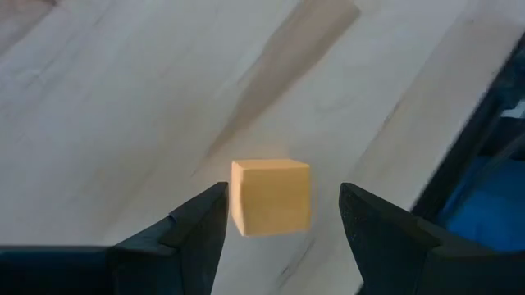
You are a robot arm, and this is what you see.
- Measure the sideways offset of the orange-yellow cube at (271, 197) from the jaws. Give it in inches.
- left 0.3 in
